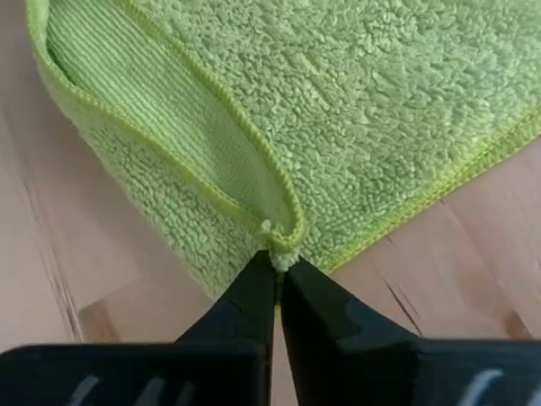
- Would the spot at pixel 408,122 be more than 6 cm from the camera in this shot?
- yep
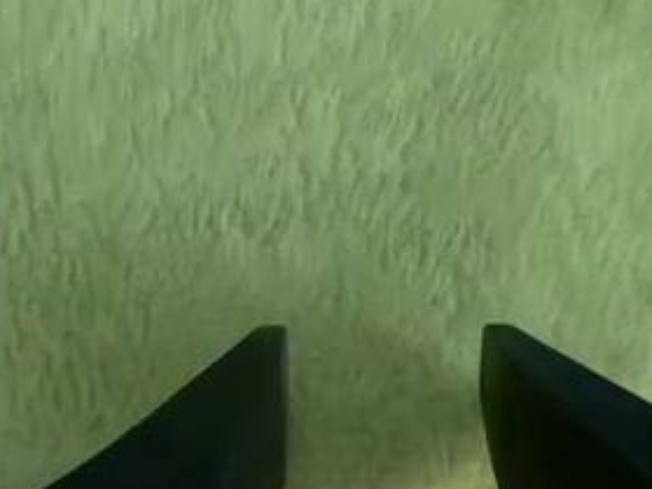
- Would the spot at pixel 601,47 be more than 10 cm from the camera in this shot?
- yep
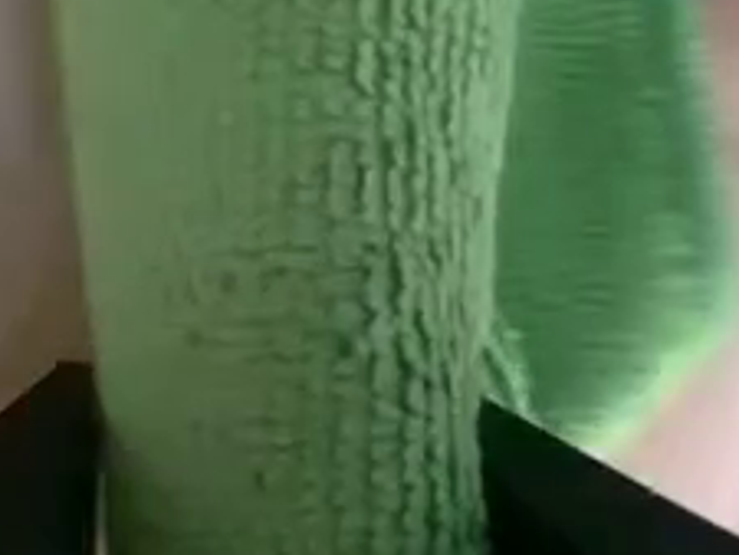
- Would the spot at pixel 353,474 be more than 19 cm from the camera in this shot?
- nope
